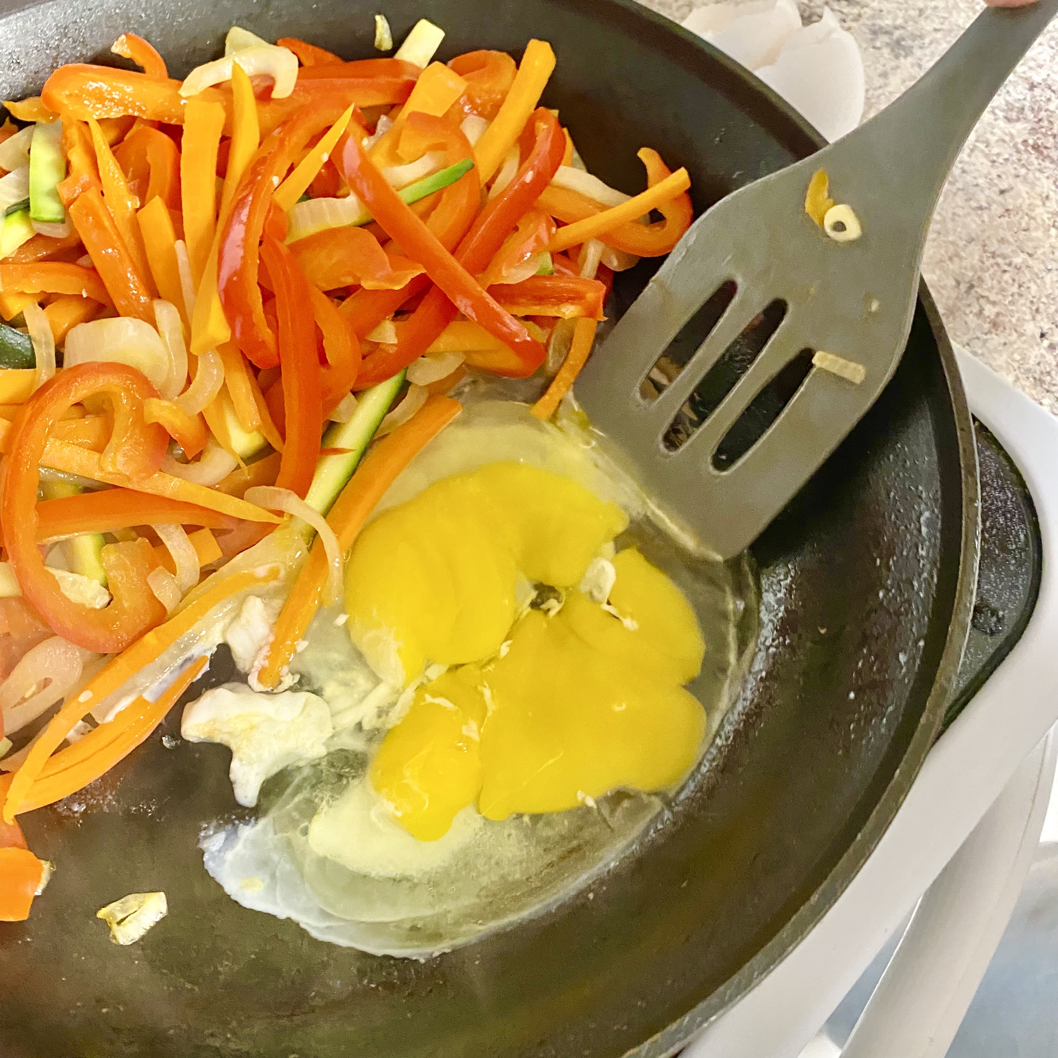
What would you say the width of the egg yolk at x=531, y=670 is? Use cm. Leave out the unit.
8

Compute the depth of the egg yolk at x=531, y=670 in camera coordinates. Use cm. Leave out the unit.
26

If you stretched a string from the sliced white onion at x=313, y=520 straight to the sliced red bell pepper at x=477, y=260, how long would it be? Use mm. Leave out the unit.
73

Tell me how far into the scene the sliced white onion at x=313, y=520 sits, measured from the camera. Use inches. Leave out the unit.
10

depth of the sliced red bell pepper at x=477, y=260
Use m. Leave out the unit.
0.26

